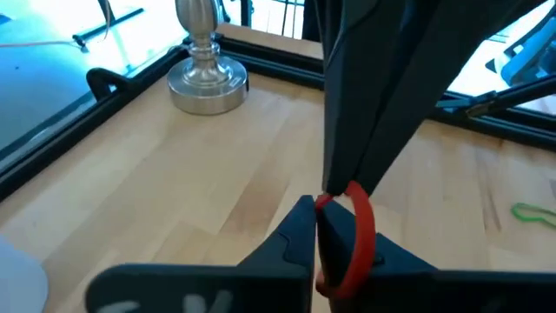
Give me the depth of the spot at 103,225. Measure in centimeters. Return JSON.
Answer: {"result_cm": 30.1}
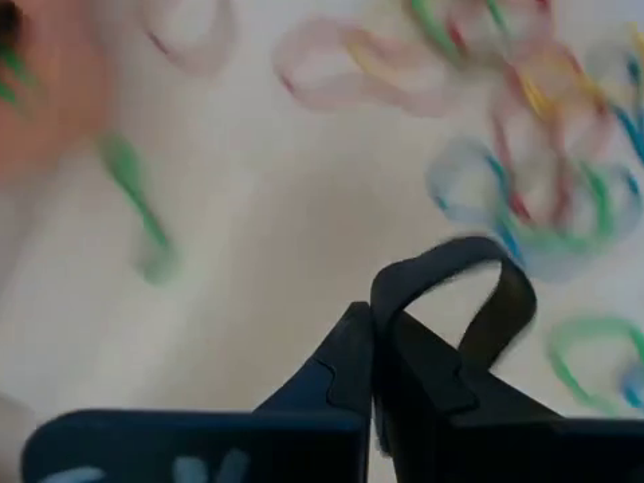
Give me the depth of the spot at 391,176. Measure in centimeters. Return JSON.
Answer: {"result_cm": 23.9}
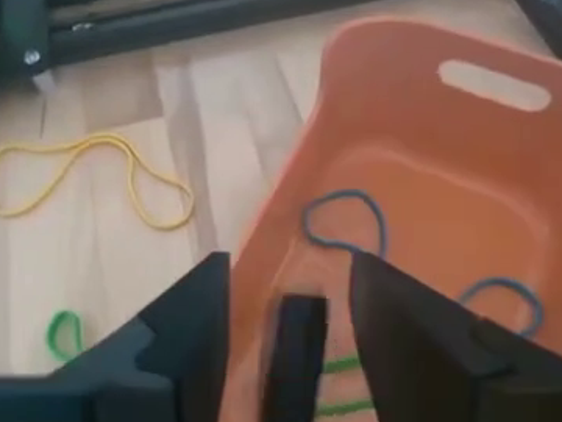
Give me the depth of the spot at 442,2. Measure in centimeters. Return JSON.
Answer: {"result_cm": 34.1}
